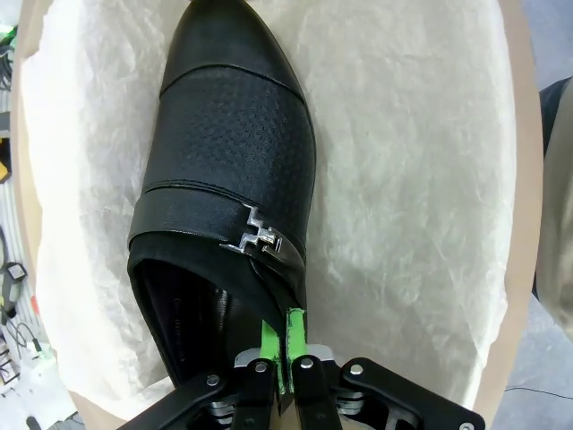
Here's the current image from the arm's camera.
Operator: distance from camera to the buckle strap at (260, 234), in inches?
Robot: Along the camera's viewing axis, the buckle strap at (260, 234) is 5.0 in out.
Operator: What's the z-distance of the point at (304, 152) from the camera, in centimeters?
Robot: The distance between the lens and the point at (304, 152) is 15.7 cm.
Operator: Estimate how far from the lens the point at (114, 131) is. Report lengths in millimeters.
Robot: The distance from the camera to the point at (114, 131) is 160 mm.
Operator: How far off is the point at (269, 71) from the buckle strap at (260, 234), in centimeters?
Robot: The estimated distance from the point at (269, 71) to the buckle strap at (260, 234) is 8.0 cm.
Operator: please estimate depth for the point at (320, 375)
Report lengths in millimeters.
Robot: In this image, the depth of the point at (320, 375) is roughly 94 mm.
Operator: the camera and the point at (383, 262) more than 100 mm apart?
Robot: yes
